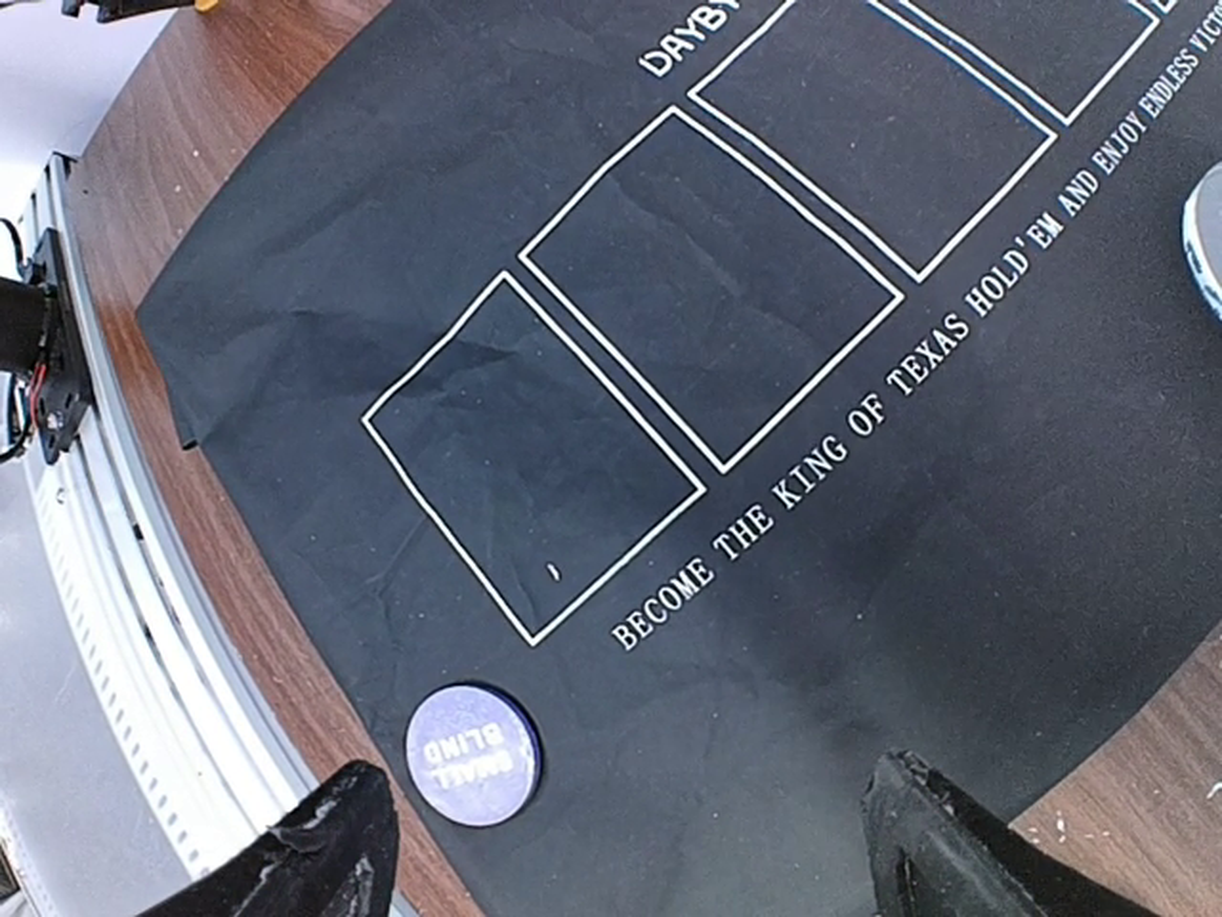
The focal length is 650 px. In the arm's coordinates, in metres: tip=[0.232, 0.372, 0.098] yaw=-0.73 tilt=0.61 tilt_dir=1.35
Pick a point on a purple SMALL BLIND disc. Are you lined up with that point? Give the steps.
Purple SMALL BLIND disc: at (472, 746)
Going straight down, the gripper lands at: (725, 683)
Error right in the picture ≈ -0.080 m
Error up in the picture ≈ -0.026 m
Picture right, in the arm's axes = (cos(yaw), sin(yaw)) = (cos(-0.73), sin(-0.73)) = (0.745, -0.667)
Picture up, in the arm's axes = (-sin(yaw), cos(yaw)) = (0.667, 0.745)
Move = error right × picture right + error up × picture up = -0.080 × (0.745, -0.667) + (-0.026) × (0.667, 0.745) = (-0.077, 0.034) m
Target = tip + move = (0.232, 0.372) + (-0.077, 0.034) = (0.155, 0.406) m
Distance to move = √((-0.077)² + 0.034²) = 0.084 m
Lined up (within 0.02 m)? 0.084 ≥ 0.02, so no
